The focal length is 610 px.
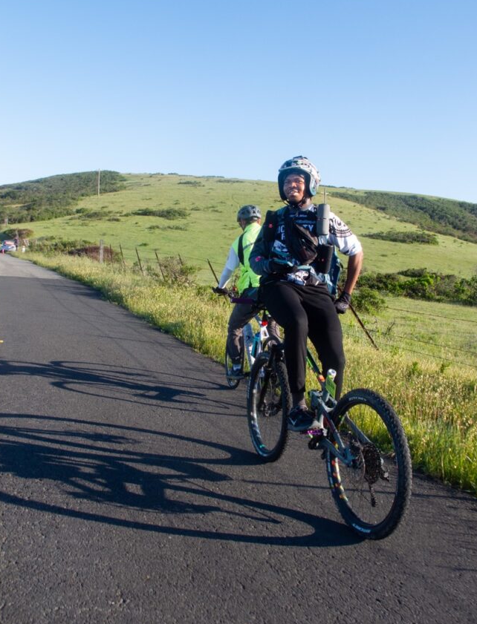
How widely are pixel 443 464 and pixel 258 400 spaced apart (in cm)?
148

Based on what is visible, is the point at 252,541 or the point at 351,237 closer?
the point at 252,541

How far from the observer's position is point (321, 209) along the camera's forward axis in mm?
4102

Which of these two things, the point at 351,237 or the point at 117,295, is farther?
the point at 117,295

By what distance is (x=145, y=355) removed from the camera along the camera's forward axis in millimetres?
8824

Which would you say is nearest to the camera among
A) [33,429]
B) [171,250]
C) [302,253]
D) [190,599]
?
[190,599]

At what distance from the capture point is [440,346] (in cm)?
1664

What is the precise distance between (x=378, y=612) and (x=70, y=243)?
54.0m

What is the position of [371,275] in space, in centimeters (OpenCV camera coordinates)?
(912, -251, 4184)

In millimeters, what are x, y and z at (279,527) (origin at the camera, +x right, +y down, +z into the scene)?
(236, 1233, 3495)

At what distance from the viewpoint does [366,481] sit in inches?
137

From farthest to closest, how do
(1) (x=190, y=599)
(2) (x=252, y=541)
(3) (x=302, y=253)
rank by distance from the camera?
(3) (x=302, y=253) → (2) (x=252, y=541) → (1) (x=190, y=599)

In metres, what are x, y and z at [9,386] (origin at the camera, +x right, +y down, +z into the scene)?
(-2.40, 0.79, 6.46)

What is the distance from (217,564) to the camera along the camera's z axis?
10.0ft

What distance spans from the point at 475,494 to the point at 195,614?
2392 millimetres

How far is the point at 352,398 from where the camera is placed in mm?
3659

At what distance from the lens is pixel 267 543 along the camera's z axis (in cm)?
329

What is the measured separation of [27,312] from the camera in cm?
1304

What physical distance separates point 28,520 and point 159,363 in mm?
4871

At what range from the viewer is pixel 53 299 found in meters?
16.3

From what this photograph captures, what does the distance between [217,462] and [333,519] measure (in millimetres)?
1104

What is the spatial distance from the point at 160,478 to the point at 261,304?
1.60 metres

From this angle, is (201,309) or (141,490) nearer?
(141,490)
